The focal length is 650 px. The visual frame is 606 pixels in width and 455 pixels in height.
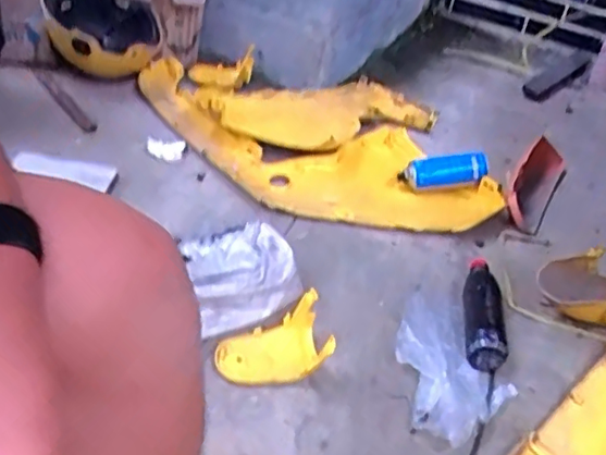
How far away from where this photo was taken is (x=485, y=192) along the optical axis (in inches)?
52.05

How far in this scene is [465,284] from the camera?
1.140m

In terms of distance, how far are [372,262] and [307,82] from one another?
51.2 cm

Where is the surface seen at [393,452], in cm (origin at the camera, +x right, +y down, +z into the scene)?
(12.5, 31.1, 90.5)

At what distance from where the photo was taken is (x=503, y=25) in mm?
1865

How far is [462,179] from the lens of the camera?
52.88 inches

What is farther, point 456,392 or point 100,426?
point 456,392

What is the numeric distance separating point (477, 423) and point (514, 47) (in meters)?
1.294

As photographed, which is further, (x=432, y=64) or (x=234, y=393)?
(x=432, y=64)

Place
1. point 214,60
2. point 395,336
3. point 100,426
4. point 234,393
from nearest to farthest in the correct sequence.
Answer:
point 100,426
point 234,393
point 395,336
point 214,60

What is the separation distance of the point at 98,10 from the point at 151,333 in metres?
1.332

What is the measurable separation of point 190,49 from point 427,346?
95.6 cm

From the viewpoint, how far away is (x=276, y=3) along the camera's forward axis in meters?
1.477

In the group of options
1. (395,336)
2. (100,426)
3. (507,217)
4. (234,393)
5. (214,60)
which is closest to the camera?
(100,426)

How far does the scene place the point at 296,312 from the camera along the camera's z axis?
0.990 meters

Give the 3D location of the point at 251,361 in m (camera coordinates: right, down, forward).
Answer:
(-0.075, 0.198, 0.965)

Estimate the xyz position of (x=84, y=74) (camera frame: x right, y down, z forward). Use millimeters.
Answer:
(-502, -351, 1504)

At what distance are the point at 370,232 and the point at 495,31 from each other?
0.966 m

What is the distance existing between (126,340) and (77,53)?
125.3 cm

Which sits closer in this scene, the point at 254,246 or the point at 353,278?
the point at 254,246

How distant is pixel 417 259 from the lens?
1.210 m

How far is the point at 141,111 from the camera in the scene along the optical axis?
4.711 feet

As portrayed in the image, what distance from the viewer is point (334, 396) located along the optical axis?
96.2 centimetres
